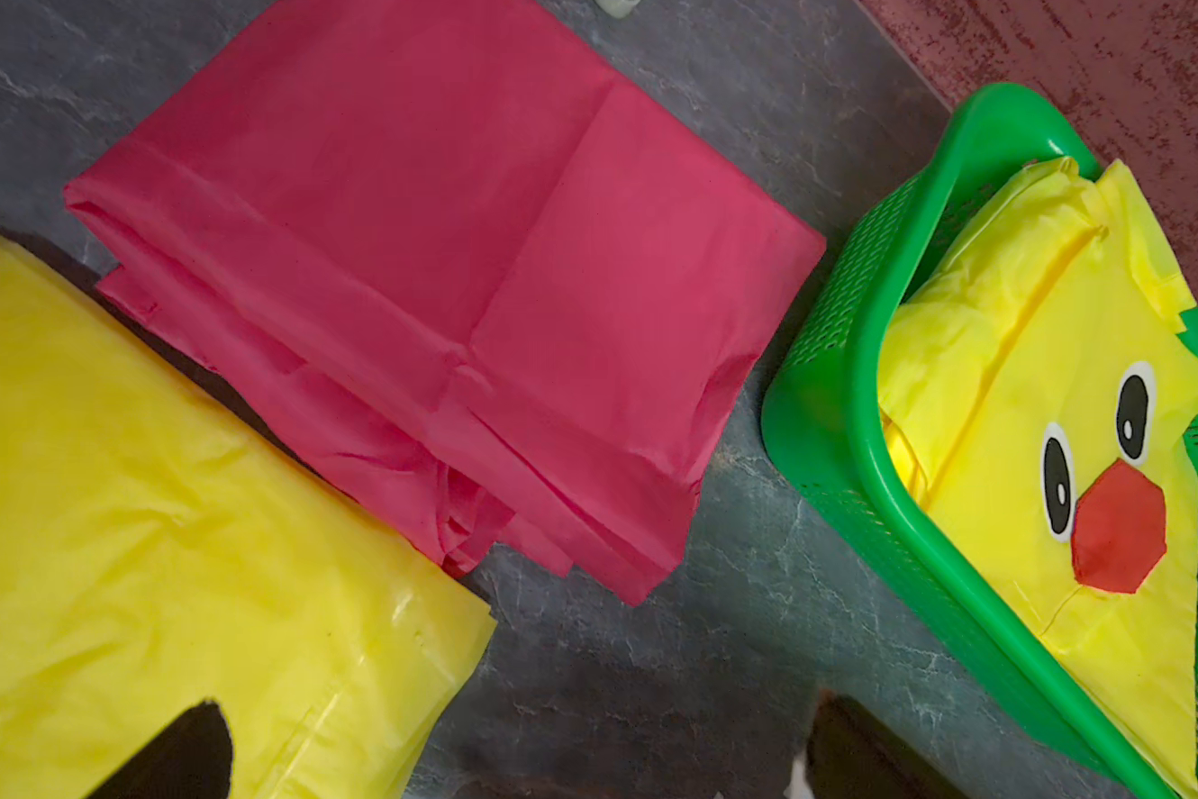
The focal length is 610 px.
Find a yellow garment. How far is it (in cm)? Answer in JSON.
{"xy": [1, 551], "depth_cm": 19.7}
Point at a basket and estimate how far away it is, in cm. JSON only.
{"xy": [824, 439], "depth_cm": 29.4}
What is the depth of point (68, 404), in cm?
21.0
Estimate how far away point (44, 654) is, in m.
0.198
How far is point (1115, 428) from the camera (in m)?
0.373
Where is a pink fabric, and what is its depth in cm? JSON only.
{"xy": [410, 217], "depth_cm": 23.5}
